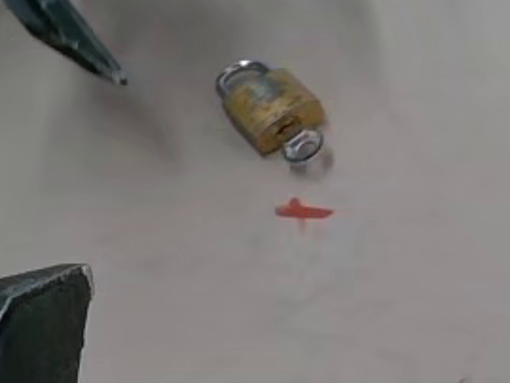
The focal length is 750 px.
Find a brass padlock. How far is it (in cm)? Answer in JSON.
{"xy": [272, 109], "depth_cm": 22.4}
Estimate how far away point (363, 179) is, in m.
0.204
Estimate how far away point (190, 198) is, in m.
0.217
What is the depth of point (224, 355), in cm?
18.2
